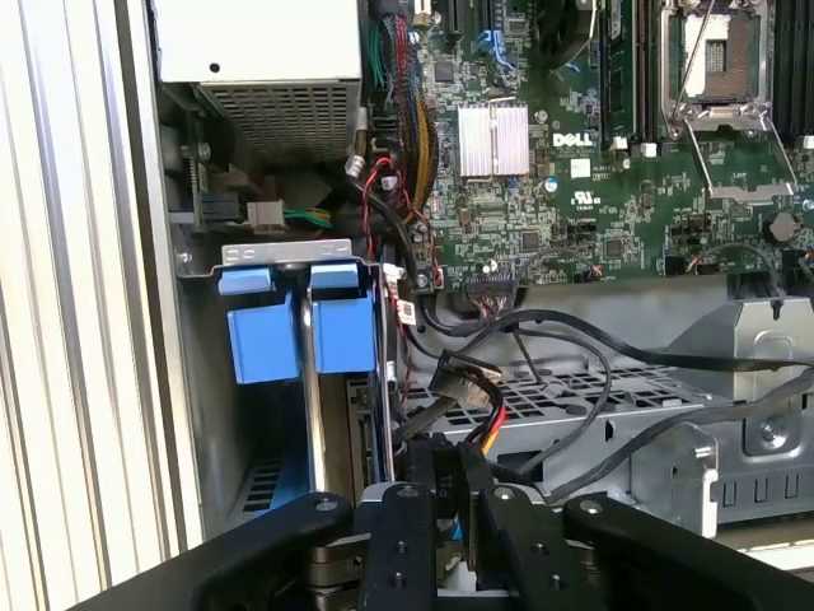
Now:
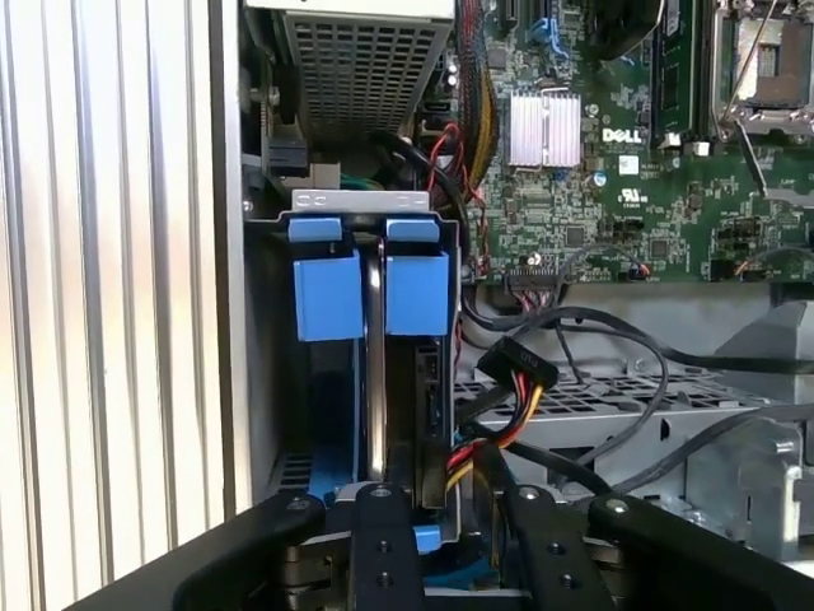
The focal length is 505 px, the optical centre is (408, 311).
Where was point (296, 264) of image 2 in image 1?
[230, 314]
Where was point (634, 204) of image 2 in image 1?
[587, 206]
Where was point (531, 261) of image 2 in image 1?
[486, 269]
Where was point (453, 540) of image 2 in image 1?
hidden
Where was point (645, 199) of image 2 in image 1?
[598, 200]
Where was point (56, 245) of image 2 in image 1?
[31, 277]
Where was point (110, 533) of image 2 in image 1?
[105, 542]
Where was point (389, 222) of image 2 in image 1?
[314, 270]
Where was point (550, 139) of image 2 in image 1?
[499, 149]
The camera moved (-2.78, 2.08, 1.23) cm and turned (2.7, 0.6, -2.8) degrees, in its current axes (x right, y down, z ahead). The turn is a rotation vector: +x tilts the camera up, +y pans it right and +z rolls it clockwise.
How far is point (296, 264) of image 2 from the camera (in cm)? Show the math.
Match in image 1: (230, 314)
Lens distortion: small
Without the rotation = (230, 314) rotated by (-2.7, -0.6, 2.8) degrees = (223, 329)
Shift in x = 223 - 296 = -73 px
Pixels from centre = 223 - 408 = -185 px
Depth = (focal length * move right - pixels from centre * move ahead) / shift = (505 * (-2.78) - (-185) * 1.23) / (-73) = (-1403.9 - (-227.55)) / (-73) = -1176.35 / (-73) = 16.1 cm
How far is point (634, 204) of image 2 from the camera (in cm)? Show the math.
Match in image 1: (587, 206)
Lens distortion: small
Without the rotation = (587, 206) rotated by (-2.7, -0.6, 2.8) degrees = (584, 240)
Shift in x = 584 - 634 = -50 px
Pixels from centre = 584 - 408 = 176 px
Depth = (focal length * move right - pixels from centre * move ahead) / shift = (505 * (-2.78) - 176 * 1.23) / (-50) = (-1403.9 - 216.48) / (-50) = -1620.38 / (-50) = 32.4 cm
